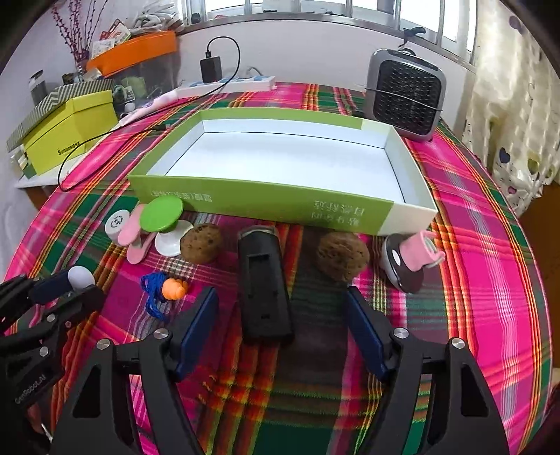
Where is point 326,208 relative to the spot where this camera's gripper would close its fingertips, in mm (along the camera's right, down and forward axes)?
(30, -54, 6)

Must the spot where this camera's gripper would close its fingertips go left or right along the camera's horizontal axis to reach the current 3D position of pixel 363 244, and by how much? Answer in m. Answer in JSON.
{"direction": "right", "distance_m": 0.047}

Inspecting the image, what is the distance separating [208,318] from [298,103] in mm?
373

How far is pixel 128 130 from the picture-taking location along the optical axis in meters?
0.31

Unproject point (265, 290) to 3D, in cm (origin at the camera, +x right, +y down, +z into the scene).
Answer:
(-0.6, 2.8, 10.6)

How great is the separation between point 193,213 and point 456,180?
0.31 m

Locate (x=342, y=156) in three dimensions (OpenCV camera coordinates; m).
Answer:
(0.068, -0.082, 0.211)

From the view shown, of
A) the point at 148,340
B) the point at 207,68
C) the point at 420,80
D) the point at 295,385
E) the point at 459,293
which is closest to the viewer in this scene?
the point at 148,340

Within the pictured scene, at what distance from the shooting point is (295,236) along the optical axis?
149 mm

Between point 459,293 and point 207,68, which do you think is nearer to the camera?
point 459,293

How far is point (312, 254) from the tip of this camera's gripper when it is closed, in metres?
0.03

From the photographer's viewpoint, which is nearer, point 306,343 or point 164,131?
point 306,343

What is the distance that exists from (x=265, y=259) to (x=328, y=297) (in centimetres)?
4.4

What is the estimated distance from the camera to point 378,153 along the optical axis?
22.1cm

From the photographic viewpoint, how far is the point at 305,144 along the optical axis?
226 mm

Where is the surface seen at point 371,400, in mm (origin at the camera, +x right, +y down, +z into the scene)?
(49, 88, 81)

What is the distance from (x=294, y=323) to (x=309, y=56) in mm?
634

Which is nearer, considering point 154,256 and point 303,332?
point 303,332

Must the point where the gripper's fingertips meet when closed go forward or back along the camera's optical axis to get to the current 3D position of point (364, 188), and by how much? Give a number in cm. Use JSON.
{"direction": "forward", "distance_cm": 5.1}

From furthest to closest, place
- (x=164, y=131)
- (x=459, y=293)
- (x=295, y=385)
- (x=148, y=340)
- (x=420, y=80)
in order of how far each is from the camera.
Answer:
(x=164, y=131) > (x=420, y=80) > (x=459, y=293) > (x=295, y=385) > (x=148, y=340)

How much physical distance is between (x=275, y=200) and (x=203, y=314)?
8.4 centimetres

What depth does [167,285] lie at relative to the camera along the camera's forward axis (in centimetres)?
10.6

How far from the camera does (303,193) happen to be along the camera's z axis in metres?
0.13

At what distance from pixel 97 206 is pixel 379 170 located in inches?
12.16

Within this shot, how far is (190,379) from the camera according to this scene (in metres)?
0.09

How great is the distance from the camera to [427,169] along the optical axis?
0.21m

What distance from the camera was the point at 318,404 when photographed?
8.3 centimetres
